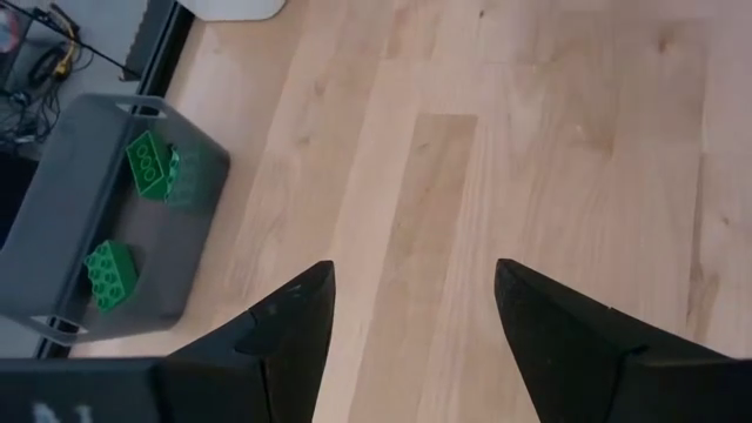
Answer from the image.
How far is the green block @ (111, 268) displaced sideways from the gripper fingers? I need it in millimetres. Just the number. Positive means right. -253
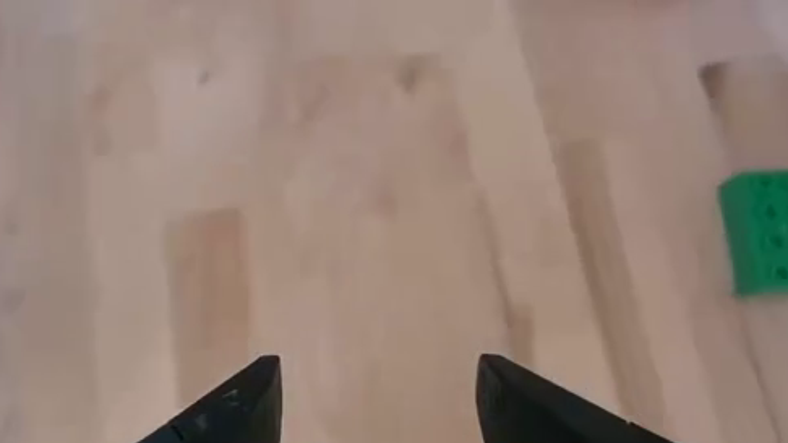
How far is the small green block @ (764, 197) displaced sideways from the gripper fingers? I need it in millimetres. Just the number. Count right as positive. +211
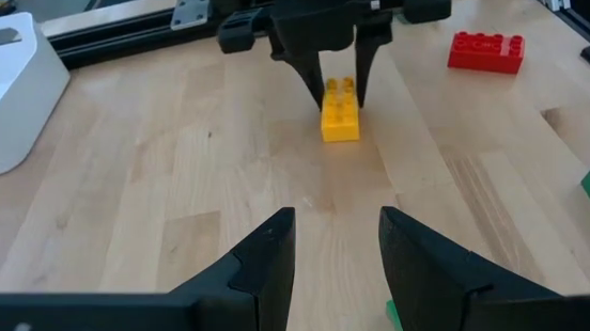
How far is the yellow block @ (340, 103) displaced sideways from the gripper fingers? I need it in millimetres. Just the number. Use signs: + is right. +21
